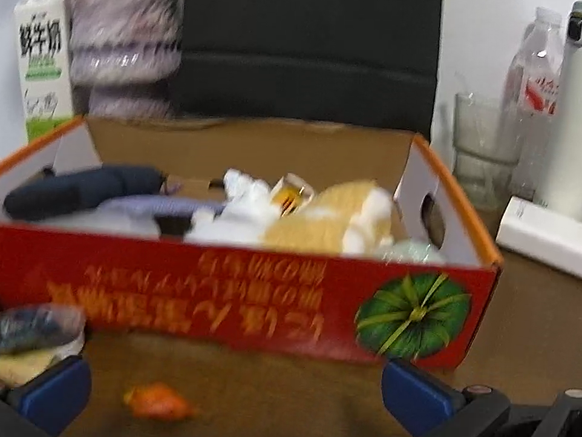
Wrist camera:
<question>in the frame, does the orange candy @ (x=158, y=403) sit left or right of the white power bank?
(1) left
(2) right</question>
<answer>1</answer>
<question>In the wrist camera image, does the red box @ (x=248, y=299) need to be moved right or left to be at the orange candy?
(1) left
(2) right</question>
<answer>1</answer>
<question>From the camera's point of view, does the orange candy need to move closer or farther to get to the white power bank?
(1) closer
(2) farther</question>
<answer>2</answer>
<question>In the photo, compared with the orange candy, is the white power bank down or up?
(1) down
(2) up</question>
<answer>2</answer>
